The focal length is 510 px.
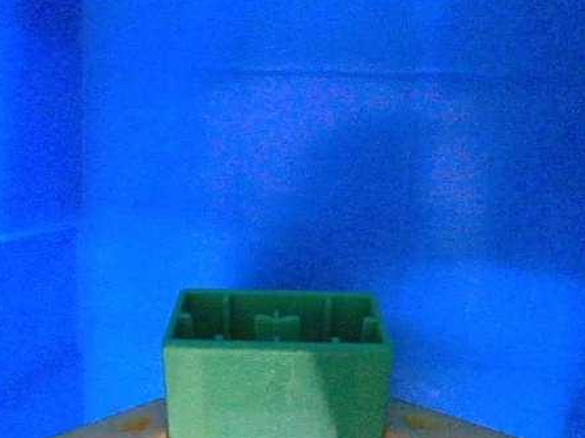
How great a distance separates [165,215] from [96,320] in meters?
0.04

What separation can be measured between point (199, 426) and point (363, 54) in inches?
3.37

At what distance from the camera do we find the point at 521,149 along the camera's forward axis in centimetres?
11.6

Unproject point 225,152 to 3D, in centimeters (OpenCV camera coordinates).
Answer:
(-1.6, -1.6, 12.3)

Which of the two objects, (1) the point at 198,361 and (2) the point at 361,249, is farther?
(2) the point at 361,249

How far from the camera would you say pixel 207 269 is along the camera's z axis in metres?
0.13

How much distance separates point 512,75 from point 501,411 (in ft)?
0.26

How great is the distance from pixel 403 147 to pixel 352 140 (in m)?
0.01

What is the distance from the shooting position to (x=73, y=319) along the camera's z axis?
12.9 centimetres

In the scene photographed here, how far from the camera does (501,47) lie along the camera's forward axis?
0.11 m

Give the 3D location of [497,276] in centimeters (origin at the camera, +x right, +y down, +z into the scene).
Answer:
(4.7, 1.3, 11.9)

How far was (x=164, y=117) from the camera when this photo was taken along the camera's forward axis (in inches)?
4.90

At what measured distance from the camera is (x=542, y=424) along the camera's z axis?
12.3 centimetres

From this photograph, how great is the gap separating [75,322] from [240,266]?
4.6 centimetres

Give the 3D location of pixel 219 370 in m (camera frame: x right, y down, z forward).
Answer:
(-0.010, 0.020, 0.068)

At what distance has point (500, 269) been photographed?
119mm

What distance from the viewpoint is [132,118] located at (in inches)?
4.89

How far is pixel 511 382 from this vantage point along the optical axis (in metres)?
0.12

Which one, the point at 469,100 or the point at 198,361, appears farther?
the point at 469,100

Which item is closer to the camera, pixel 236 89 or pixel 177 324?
pixel 177 324

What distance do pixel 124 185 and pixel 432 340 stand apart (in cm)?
8.4
